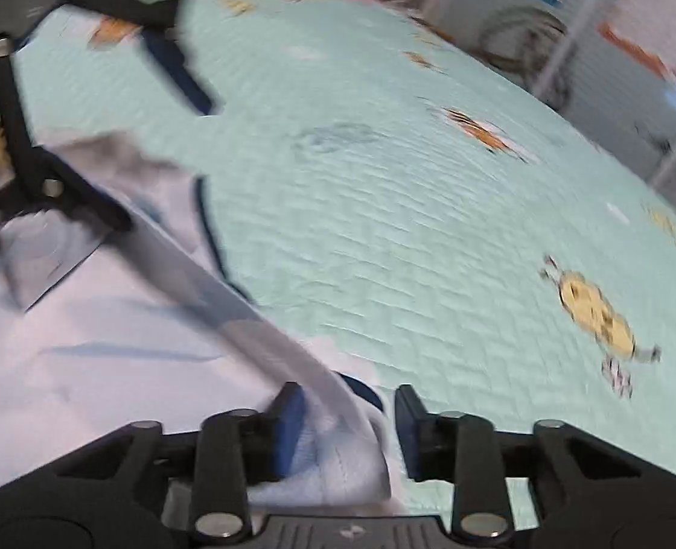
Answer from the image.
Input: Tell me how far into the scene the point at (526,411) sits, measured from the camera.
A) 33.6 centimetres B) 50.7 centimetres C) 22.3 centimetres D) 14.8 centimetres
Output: C)
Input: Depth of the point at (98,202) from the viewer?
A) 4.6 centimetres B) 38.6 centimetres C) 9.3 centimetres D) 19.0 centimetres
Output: D)
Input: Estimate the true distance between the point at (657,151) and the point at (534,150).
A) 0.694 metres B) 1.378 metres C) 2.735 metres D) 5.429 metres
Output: B)
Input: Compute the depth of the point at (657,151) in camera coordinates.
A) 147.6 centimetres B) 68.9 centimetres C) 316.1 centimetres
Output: A)
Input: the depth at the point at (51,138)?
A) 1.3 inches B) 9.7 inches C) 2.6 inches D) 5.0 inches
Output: B)
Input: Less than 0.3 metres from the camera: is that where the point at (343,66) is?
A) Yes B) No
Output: B)
